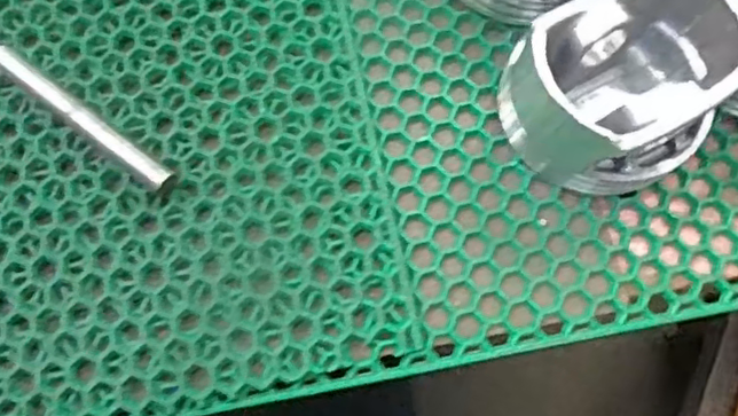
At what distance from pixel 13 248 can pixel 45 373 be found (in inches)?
2.05

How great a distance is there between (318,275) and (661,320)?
0.129m

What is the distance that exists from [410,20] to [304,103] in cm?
6.1

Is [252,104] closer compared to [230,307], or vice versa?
[230,307]

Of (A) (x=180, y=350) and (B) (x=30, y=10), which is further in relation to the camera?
(B) (x=30, y=10)

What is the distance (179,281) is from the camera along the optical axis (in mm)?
250

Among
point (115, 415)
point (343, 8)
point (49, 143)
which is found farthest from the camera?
point (343, 8)

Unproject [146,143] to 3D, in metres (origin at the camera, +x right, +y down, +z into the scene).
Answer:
(-0.091, -0.026, 0.264)

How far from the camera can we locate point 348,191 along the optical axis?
10.43 inches

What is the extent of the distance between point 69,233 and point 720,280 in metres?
0.252

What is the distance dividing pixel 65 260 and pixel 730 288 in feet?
0.838

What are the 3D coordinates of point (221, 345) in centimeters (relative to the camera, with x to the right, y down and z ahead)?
(-5.5, 5.2, 24.4)

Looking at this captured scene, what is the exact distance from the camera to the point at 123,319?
0.799ft

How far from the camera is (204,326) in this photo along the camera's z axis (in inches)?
9.67

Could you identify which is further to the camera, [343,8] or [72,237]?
[343,8]

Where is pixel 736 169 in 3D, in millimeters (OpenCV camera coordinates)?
(144, -15, 284)

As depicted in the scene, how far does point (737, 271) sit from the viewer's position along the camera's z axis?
0.897 feet

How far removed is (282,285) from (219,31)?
0.115m

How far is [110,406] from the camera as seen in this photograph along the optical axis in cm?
23.5

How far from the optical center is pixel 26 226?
0.252 meters

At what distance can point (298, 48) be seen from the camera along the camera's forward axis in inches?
11.12

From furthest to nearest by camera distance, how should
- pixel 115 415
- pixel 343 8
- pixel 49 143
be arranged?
pixel 343 8 → pixel 49 143 → pixel 115 415

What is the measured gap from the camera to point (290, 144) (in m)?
0.270
